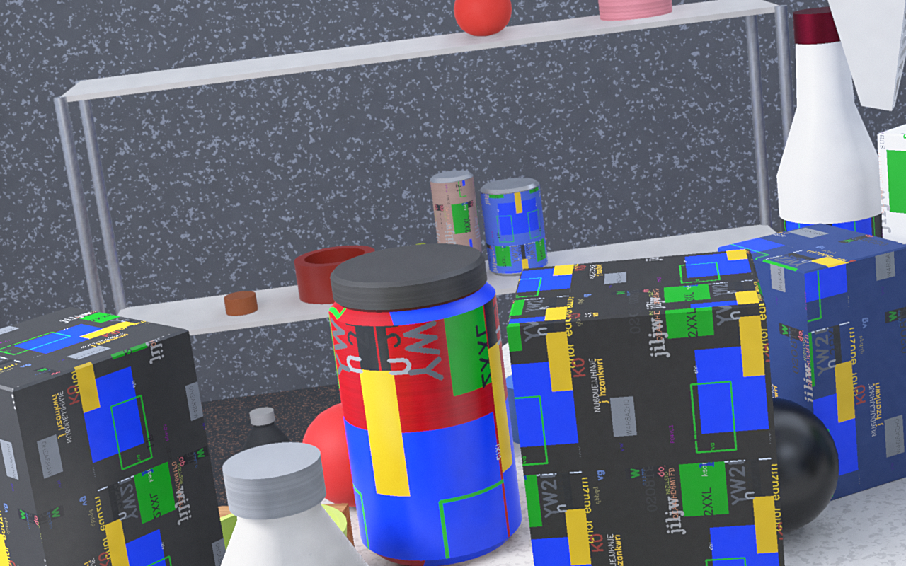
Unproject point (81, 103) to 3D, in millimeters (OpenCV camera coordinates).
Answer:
(-461, -223, 2024)

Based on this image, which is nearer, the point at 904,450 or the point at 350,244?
the point at 904,450

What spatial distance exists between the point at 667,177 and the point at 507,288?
169.3cm

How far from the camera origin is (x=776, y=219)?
11.908 ft

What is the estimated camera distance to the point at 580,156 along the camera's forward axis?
3.567 metres

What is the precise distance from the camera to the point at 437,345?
77.8 centimetres

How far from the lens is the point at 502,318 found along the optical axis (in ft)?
11.961

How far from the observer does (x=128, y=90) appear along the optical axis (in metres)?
1.879

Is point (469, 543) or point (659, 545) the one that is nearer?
point (659, 545)

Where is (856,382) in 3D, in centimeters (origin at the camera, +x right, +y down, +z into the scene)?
(20.3, 5.0, 82.2)

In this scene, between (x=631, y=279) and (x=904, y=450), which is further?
(x=904, y=450)

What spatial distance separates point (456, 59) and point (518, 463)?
2.631m

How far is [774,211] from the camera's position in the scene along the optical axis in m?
3.624

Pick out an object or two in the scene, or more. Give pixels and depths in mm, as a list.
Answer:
- box (840, 341): 813 mm

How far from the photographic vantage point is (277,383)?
365.0 centimetres

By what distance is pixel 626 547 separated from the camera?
0.486 meters

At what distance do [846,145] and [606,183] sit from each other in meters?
2.680
